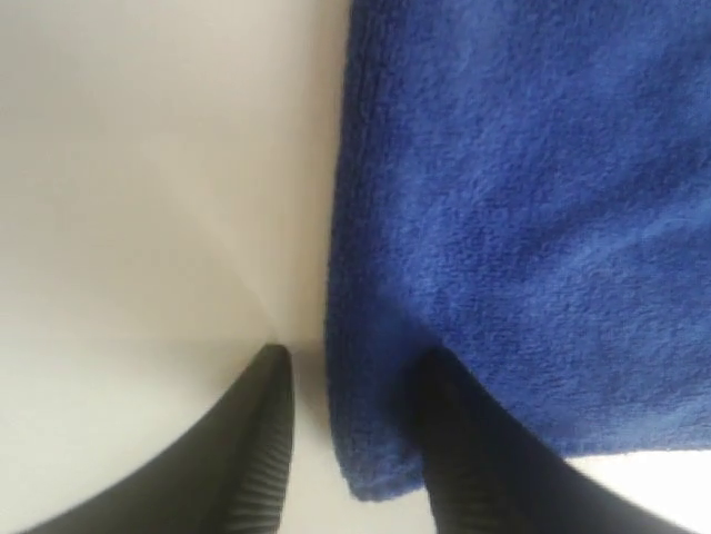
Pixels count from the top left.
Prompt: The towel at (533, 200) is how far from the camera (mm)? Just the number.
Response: 108

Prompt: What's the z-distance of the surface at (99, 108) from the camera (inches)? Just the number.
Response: 4.0

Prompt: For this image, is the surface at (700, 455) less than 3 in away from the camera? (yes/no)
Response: No

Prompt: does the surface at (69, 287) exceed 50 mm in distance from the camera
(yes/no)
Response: Yes

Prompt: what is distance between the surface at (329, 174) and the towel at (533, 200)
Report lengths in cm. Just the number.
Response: 4.1

